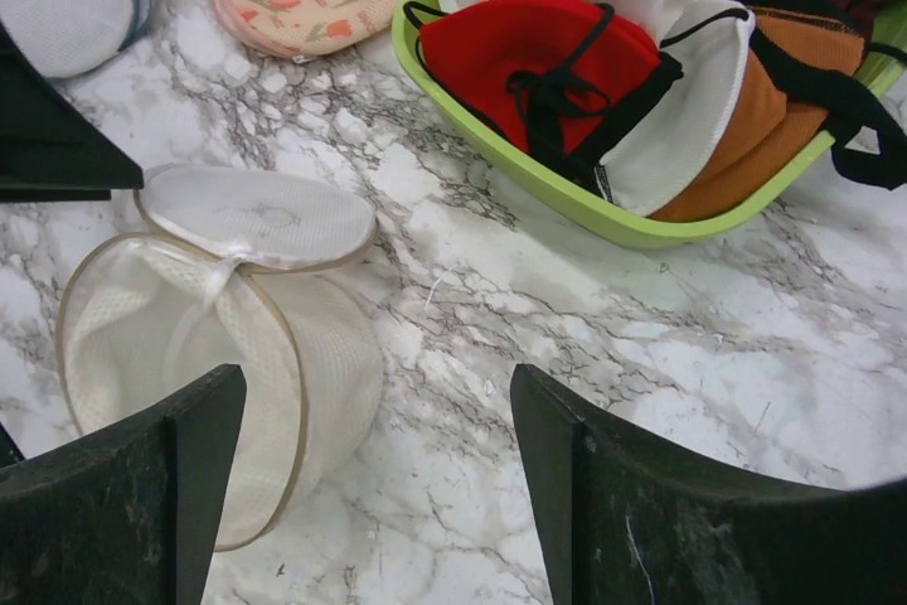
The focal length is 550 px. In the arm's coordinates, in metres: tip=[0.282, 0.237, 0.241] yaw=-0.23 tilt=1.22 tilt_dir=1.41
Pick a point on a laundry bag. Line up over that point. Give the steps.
Laundry bag: at (174, 309)
Where the gripper would land: (449, 447)
Gap right in the picture: about -0.146 m
Gap up in the picture: about 0.072 m
Picture right, in the arm's axes = (cos(yaw), sin(yaw)) = (cos(-0.23), sin(-0.23)) = (0.974, -0.228)
Picture up, in the arm's axes = (-sin(yaw), cos(yaw)) = (0.228, 0.974)
Move = gap right * picture right + gap up * picture up = -0.146 * (0.974, -0.228) + 0.072 * (0.228, 0.974) = (-0.126, 0.103) m
Goal = tip + move = (0.282, 0.237) + (-0.126, 0.103) = (0.156, 0.340) m
Length of the move = sqrt((-0.126)^2 + 0.103^2) = 0.163 m
Lined up before the move (within 0.02 m)? 0.163 >= 0.02, so no
